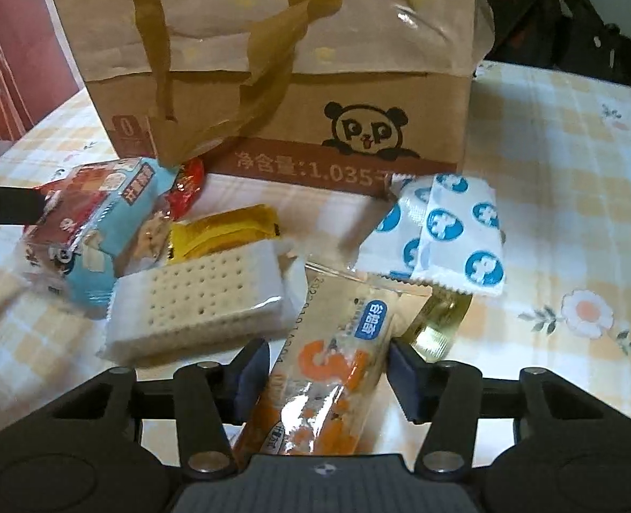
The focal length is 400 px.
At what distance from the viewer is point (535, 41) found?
0.975m

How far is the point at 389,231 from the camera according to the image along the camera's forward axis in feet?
0.576

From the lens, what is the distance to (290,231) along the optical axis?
0.238 m

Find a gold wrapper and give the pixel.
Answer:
[440,326]

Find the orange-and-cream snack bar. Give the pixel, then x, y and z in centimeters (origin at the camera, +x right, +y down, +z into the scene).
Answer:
(330, 366), at (0.4, 3.3, 11.7)

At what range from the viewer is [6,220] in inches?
6.12

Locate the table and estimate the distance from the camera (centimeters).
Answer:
[598,227], 19.9 centimeters

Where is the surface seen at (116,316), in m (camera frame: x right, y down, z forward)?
(-0.103, 0.031, 0.186)

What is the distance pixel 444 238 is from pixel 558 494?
130 mm

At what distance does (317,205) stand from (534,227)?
0.134 meters

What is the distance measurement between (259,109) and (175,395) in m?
0.179

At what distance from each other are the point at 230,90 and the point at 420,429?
0.206 meters

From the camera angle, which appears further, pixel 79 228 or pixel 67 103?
pixel 67 103

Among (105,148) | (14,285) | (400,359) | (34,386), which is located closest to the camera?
(400,359)

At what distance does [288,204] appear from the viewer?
0.254 meters

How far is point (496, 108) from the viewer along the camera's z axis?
11.94 inches

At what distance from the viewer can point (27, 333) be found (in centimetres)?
21.5

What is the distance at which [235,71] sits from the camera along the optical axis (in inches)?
8.15

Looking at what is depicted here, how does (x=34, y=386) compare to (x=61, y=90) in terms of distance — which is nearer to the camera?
(x=34, y=386)

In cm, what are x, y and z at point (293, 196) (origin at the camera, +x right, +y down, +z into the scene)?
(-1.4, -3.9, 25.9)
